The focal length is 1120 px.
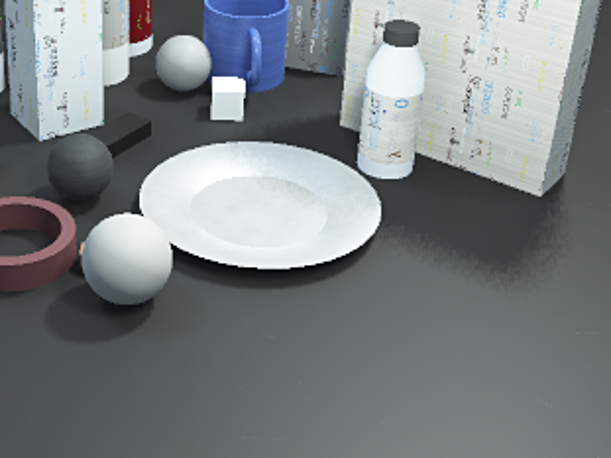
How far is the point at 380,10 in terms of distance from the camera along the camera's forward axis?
40.03 inches

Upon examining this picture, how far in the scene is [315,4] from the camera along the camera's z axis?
1.159 metres

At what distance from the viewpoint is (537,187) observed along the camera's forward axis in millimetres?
1007

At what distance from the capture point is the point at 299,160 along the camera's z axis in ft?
3.312

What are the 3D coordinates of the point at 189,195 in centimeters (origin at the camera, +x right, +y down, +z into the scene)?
(-9.9, -2.8, 95.6)

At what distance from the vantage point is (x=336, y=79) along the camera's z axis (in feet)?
3.892

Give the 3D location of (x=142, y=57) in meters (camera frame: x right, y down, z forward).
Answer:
(-0.176, -0.185, 1.200)

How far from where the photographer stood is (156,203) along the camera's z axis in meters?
0.928

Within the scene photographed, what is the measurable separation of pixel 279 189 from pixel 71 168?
0.184m

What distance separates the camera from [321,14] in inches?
45.78

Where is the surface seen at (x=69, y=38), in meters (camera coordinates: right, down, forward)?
(-0.212, -0.172, 0.993)

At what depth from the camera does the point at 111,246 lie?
789mm

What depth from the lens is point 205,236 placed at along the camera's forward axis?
2.953 feet
